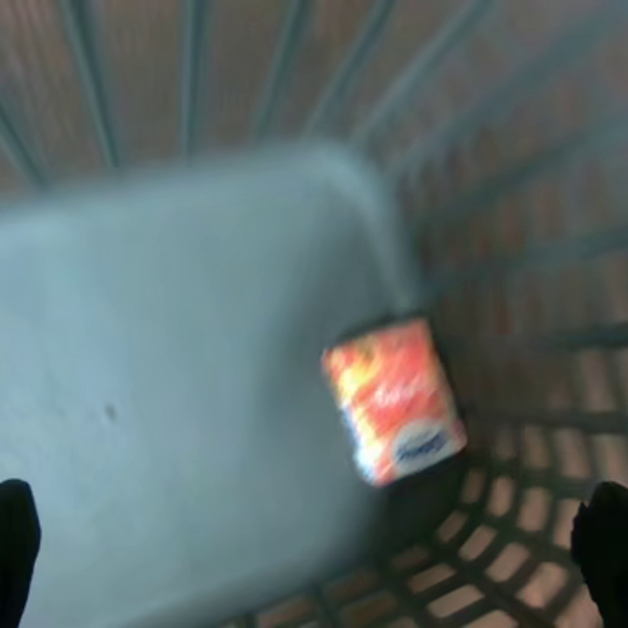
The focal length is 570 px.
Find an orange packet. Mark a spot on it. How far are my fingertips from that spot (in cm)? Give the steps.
Where the fingertips would meet: pixel (299, 516), depth: about 9.5 cm
Orange packet: pixel (395, 400), depth: about 29.4 cm
Ahead = object depth - fingertip depth = 29.4 - 9.5 = 19.9 cm
Right of the fingertips: about 4.7 cm
Down from the fingertips: about 1.0 cm
Total distance = sqrt(ahead^2 + right^2 + down^2) = sqrt(19.9^2 + 4.7^2 + 1.0^2) = 20.5 cm
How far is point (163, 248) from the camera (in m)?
0.296
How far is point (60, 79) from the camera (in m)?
0.202
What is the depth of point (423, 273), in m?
0.317
